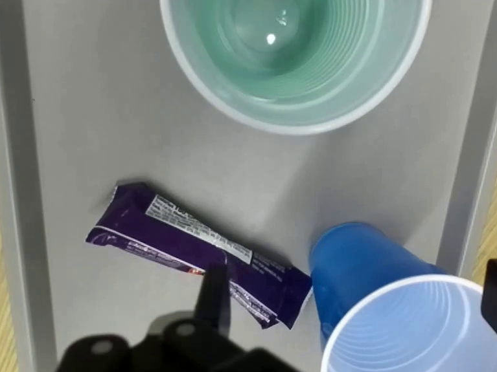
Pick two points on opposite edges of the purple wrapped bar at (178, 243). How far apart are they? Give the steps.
Physical span ≈ 14.1 cm
Endpoints: (107, 208), (303, 304)
Span in the image = √((303 − 107)² + (304 − 208)²) = 218 px
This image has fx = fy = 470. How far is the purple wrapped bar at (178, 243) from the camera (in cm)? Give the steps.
Distance from the camera = focal length × physical span / span in the image = 470 × 14.1 / 218 = 30.4 cm
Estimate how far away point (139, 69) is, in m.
0.273
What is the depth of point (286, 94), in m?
0.223
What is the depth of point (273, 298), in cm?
30.3
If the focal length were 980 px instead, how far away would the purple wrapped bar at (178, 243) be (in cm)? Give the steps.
Distance from the camera = focal length × physical span / span in the image = 980 × 14.1 / 218 = 63.4 cm
